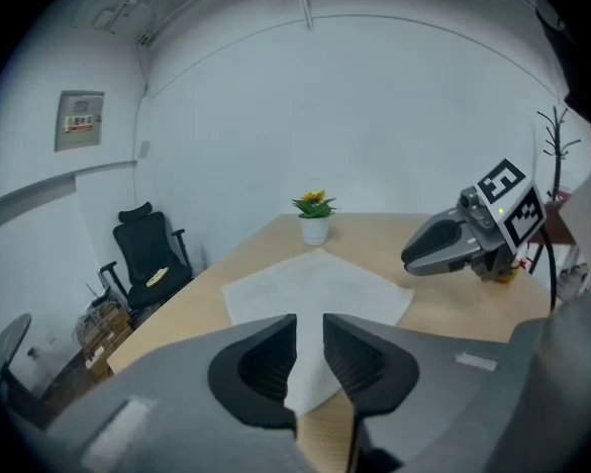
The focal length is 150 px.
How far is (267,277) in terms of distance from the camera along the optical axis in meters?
0.360

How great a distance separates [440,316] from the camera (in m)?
0.173

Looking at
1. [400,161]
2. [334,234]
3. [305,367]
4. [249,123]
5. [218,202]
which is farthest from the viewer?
[218,202]

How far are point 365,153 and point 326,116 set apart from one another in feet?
0.985

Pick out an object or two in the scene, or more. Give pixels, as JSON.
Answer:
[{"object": "wall panel", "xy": [81, 119]}]

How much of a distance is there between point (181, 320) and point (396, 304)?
1.326 feet

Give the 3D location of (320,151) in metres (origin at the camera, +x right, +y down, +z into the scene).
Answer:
(0.140, -0.495, 0.810)

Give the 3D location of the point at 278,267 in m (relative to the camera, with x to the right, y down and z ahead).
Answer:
(-0.046, 0.081, 0.398)

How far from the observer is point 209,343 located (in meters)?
0.065

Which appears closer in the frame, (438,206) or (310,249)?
(310,249)

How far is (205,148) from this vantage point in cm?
98.4

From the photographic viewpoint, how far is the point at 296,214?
3.217ft

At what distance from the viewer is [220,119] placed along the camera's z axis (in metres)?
0.877

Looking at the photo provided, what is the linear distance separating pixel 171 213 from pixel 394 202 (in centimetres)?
192.8

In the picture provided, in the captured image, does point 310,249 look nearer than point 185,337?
No

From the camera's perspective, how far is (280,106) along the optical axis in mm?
762

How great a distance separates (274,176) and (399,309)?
0.946m

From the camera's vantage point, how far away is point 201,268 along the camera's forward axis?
1503mm
